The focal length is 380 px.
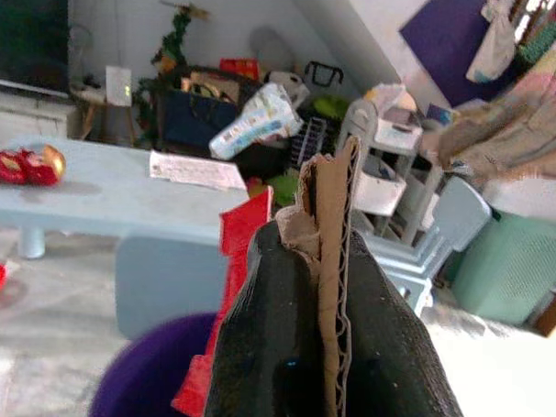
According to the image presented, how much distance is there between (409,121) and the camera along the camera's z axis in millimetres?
1532

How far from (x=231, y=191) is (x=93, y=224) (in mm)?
434

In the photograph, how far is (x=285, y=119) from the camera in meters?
1.596

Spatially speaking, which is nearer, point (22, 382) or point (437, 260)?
point (22, 382)

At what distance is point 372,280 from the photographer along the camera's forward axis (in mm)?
69

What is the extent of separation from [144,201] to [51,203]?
213mm

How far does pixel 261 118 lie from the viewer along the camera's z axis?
1590 millimetres

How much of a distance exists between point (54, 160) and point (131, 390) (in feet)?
2.272

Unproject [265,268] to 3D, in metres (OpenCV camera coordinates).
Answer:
(-0.002, 0.011, 0.071)

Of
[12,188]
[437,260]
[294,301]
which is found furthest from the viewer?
[437,260]

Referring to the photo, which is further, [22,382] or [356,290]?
[22,382]

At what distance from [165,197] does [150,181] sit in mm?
104

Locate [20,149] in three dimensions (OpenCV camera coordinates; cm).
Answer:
(-65.3, -14.9, 94.4)

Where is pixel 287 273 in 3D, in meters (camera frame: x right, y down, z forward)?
(0.002, 0.012, 0.069)

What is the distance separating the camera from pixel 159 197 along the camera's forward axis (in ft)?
3.407

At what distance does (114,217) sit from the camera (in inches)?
35.56

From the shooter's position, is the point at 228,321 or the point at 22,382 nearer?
the point at 228,321

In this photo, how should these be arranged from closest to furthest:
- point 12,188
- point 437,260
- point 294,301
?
point 294,301
point 12,188
point 437,260

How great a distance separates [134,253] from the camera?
1.859 ft

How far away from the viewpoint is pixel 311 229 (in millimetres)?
82

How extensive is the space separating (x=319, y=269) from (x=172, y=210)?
0.968 metres

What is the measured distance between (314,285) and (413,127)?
5.242ft

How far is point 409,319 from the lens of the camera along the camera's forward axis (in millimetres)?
65
